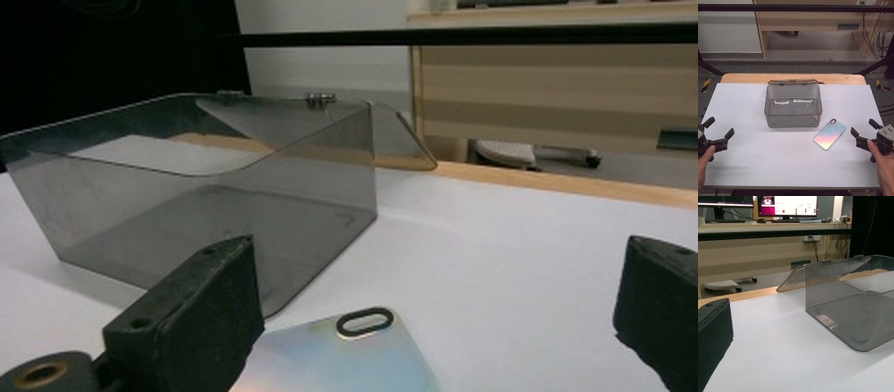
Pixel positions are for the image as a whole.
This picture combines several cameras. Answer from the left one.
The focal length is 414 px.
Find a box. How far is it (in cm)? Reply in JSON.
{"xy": [189, 204], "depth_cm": 21.6}
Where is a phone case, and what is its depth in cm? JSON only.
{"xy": [328, 387], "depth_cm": 20.7}
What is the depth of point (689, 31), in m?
0.832
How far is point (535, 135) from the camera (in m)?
1.379
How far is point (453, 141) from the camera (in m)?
1.849
